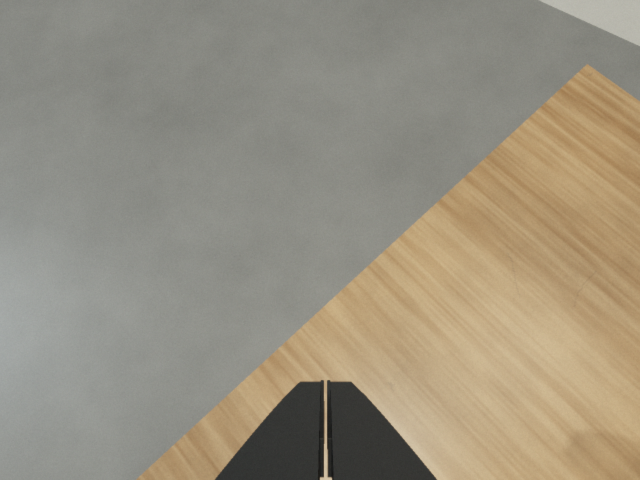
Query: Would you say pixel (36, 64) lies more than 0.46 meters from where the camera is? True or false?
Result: False.
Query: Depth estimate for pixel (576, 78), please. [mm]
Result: Roughly 258 millimeters from the viewpoint.
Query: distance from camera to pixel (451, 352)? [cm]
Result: 22.1 centimeters or so.
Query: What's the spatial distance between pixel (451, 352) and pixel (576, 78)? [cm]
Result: 15.4 centimeters or so.
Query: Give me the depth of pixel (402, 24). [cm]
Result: Pixel (402, 24) sits about 27.9 centimeters away.
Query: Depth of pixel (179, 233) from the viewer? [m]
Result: Close to 0.252 meters.
